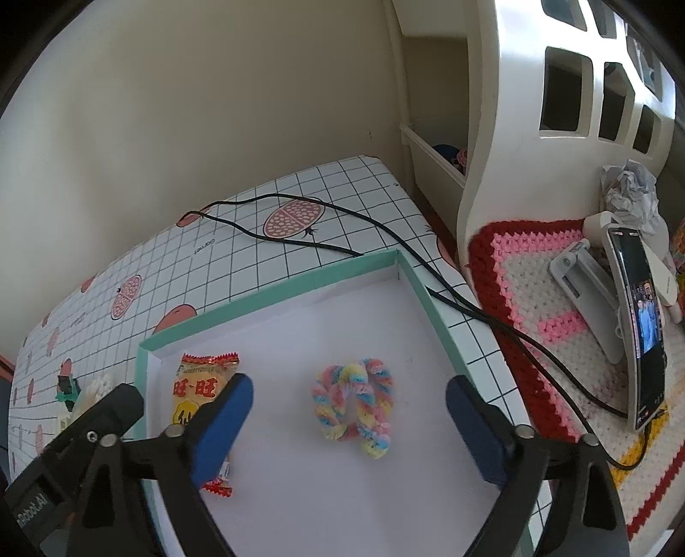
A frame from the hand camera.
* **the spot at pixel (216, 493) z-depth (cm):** 12
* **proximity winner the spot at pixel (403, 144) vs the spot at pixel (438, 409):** spot at pixel (438, 409)
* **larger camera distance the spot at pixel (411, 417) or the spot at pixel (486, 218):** spot at pixel (486, 218)
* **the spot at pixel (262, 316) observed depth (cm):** 19
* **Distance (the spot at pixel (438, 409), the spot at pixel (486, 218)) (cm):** 14
